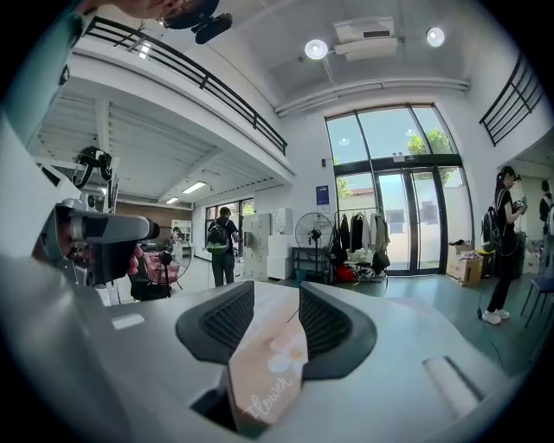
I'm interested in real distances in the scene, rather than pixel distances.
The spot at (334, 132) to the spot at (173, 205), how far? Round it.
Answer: approx. 6.5m
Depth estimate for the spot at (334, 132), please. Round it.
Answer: approx. 3.1m
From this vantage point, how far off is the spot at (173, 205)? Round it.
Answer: approx. 4.6m
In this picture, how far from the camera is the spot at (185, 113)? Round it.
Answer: approx. 1.1m
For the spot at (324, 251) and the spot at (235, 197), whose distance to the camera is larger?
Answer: the spot at (235, 197)
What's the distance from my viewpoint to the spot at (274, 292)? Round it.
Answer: approx. 0.7m
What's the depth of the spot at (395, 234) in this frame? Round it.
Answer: approx. 2.3m
